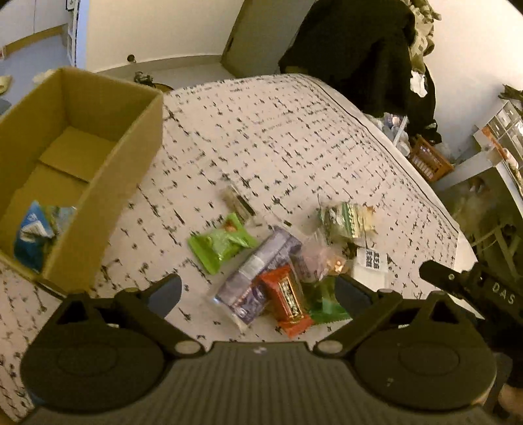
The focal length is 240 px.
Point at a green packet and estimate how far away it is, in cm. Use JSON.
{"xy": [215, 247], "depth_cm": 22.9}
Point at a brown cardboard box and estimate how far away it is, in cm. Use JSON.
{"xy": [80, 141], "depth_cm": 24.0}
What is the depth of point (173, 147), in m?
0.31
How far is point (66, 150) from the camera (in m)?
0.23
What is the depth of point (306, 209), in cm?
32.7
